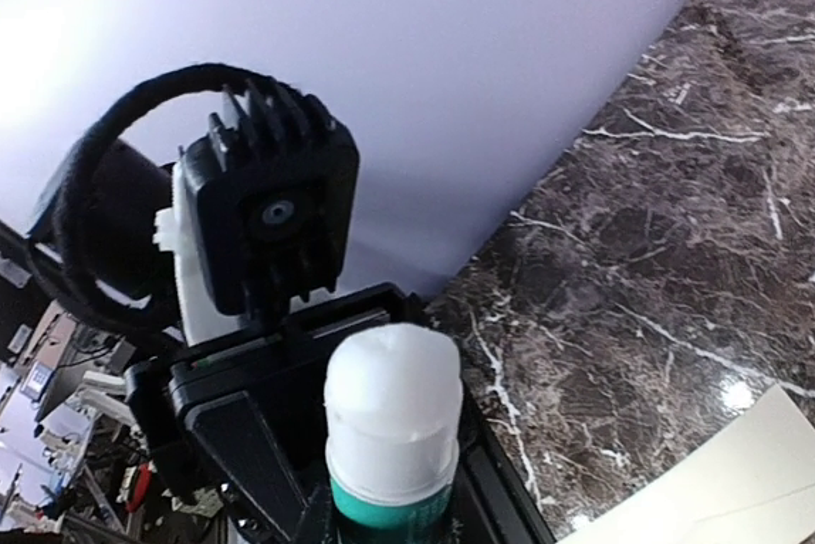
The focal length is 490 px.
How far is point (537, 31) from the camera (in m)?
0.626
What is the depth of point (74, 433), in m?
3.031
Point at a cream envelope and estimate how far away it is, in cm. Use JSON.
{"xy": [747, 497], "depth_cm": 24.3}
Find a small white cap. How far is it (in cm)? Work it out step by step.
Pixel: (394, 378)
Opposite edges: (327, 414), (459, 414)
Apparent size = 459 - 327 = 132 px
Physical size ≈ 1.9 cm
Distance from the camera = focal length * physical size / apparent size = 490 * 1.9 / 132 = 7.1 cm
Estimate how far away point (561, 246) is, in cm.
55.4
